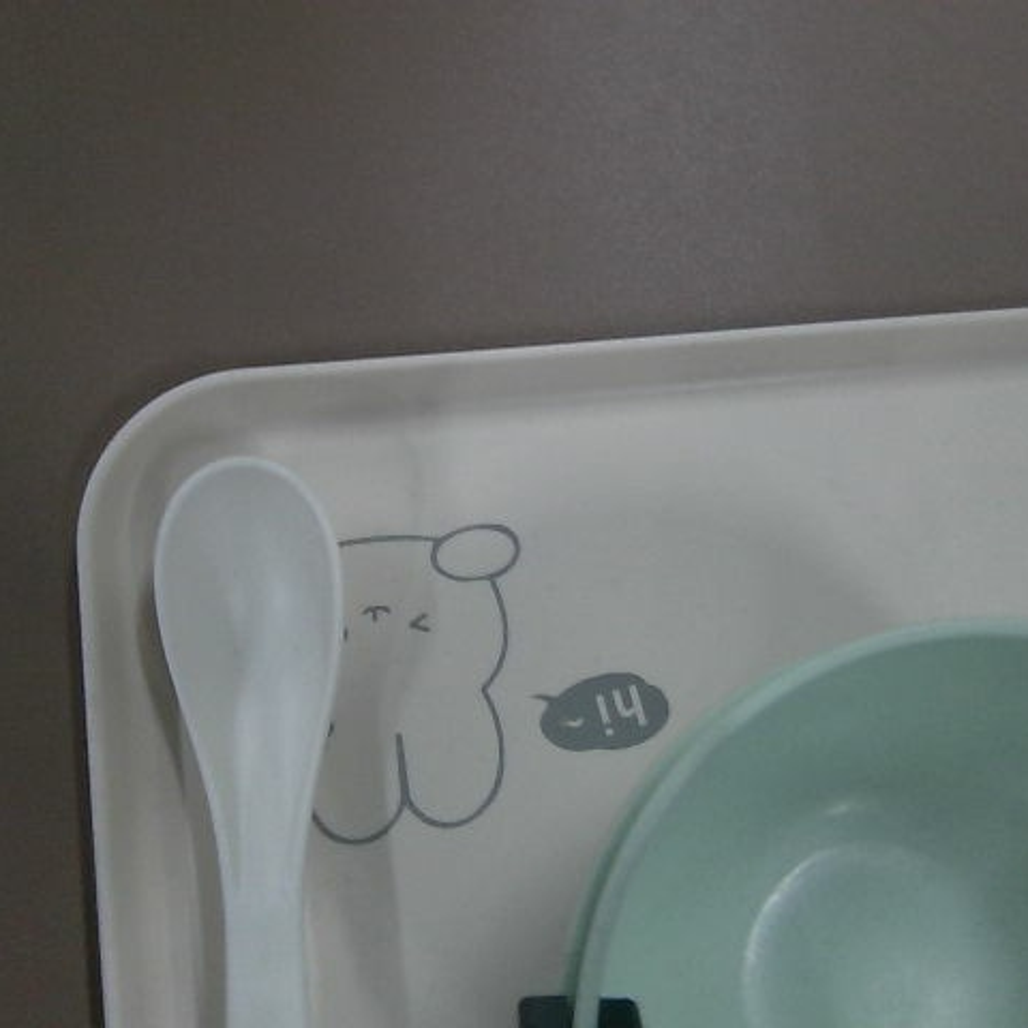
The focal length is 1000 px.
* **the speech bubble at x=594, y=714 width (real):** 16 mm.
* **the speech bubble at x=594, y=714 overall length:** 29 mm.
